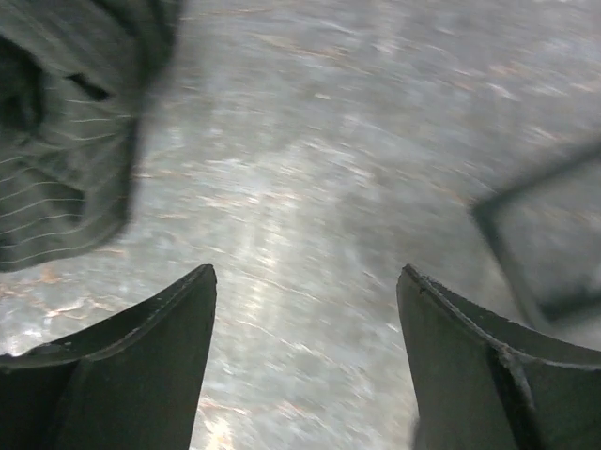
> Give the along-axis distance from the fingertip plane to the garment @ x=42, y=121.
4.8 in
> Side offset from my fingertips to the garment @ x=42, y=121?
Left by 6.3 in
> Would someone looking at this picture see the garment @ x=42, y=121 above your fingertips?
Yes
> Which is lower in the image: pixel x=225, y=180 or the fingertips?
The fingertips
